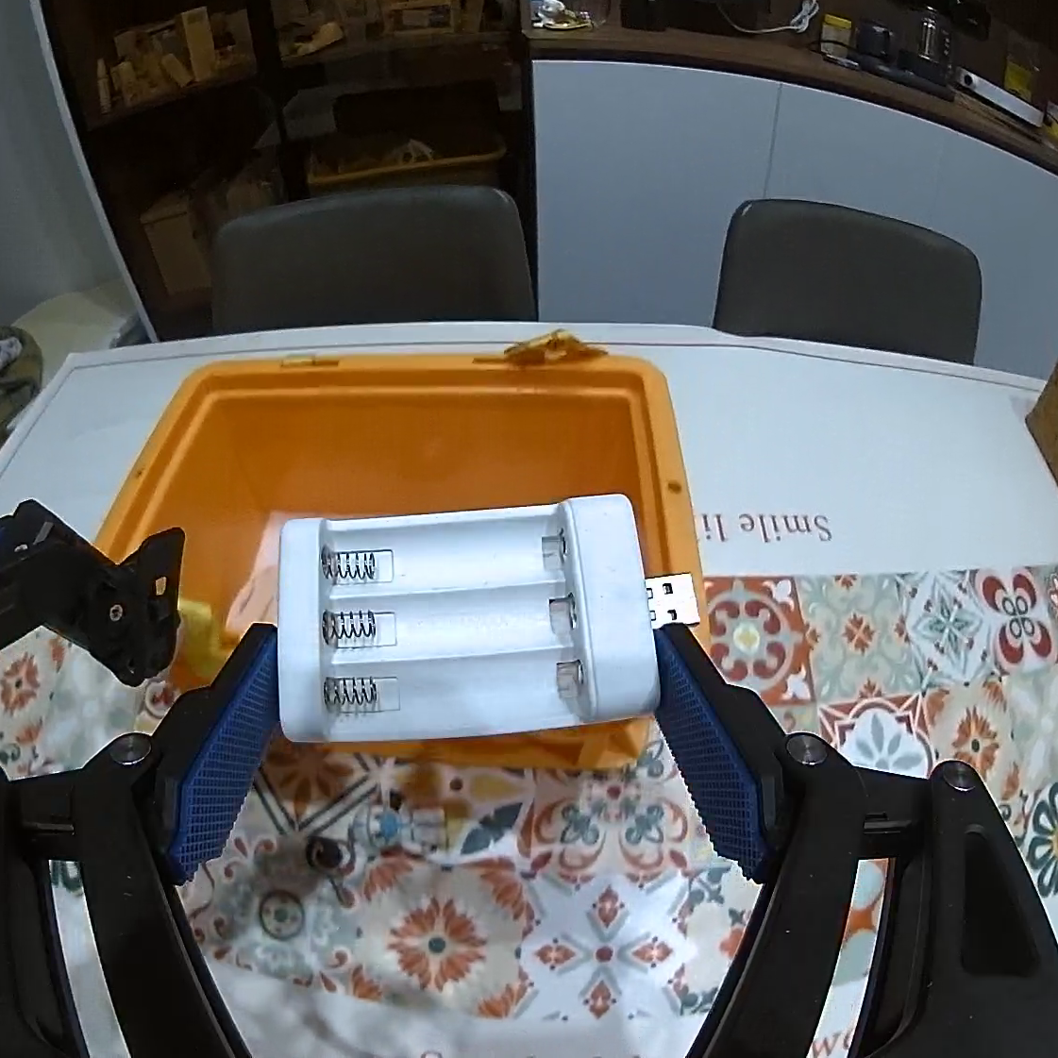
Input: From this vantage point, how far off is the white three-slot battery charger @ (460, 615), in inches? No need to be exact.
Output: Approximately 5 in
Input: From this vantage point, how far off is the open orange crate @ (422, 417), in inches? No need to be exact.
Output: Approximately 14 in
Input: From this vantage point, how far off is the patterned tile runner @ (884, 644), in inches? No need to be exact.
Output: Approximately 13 in
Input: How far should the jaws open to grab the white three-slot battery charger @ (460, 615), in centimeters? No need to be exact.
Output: Approximately 5 cm
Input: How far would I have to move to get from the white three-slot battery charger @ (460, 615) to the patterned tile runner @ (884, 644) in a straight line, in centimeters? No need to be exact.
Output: Approximately 38 cm
